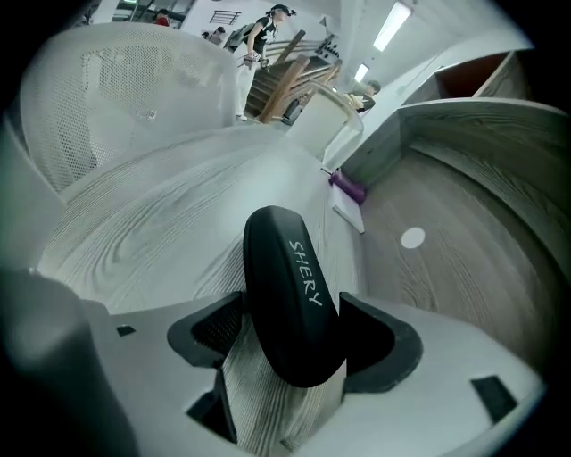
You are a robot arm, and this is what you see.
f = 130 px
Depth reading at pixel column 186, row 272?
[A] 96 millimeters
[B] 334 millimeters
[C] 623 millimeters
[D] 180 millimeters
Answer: [A] 96 millimeters
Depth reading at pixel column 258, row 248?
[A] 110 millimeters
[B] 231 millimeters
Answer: [A] 110 millimeters
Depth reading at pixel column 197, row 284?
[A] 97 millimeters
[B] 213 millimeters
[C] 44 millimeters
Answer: [A] 97 millimeters
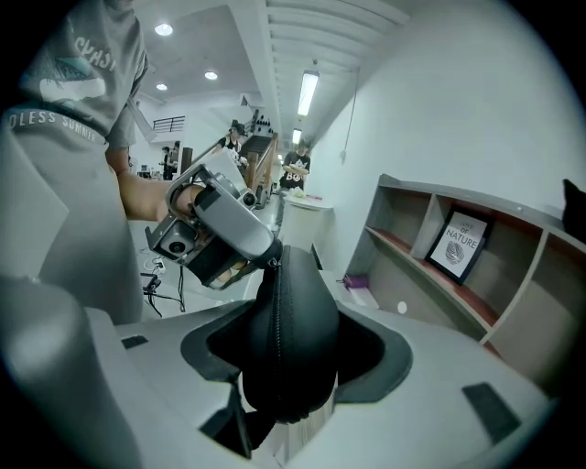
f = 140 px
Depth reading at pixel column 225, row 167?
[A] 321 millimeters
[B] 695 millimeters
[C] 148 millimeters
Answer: [C] 148 millimeters
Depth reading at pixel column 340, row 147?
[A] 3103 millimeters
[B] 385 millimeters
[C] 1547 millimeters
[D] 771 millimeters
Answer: [C] 1547 millimeters
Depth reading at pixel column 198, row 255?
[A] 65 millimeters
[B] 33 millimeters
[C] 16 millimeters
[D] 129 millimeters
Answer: [D] 129 millimeters
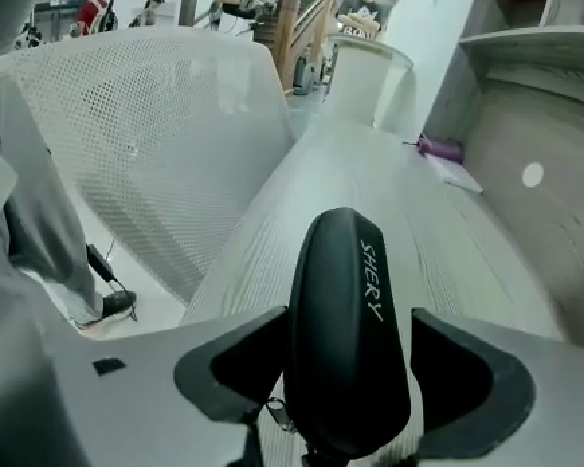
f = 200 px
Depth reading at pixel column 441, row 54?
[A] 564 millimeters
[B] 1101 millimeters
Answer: [A] 564 millimeters
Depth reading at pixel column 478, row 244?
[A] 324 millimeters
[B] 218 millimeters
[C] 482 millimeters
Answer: [B] 218 millimeters
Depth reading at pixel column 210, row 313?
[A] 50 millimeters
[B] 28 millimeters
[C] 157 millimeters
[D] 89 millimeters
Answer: [C] 157 millimeters
